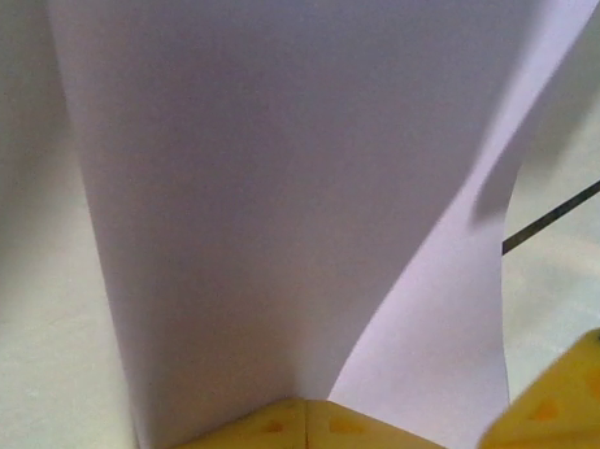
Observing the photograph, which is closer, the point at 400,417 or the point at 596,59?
the point at 400,417

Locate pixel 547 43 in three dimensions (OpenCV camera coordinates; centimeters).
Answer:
(6.0, -4.4, 12.5)

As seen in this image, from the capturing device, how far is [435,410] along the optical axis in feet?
0.414

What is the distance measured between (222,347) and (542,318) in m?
0.115

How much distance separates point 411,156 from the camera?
9.9 cm

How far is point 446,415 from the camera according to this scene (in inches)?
5.11

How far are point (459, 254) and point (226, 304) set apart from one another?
2.45 inches

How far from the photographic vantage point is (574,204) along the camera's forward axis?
6.07 inches

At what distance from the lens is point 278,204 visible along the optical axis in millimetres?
80

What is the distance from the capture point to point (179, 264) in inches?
2.81

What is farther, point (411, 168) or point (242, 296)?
point (411, 168)

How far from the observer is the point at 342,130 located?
0.282 ft

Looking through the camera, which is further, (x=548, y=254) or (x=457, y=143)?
(x=548, y=254)

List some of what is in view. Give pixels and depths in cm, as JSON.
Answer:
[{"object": "sheet", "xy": [269, 184], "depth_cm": 7.8}]

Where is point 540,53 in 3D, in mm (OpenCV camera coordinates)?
(58, -41, 124)

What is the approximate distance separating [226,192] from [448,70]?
5.5 cm

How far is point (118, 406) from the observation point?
2.74 inches

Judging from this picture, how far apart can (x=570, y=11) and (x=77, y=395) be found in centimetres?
13.8
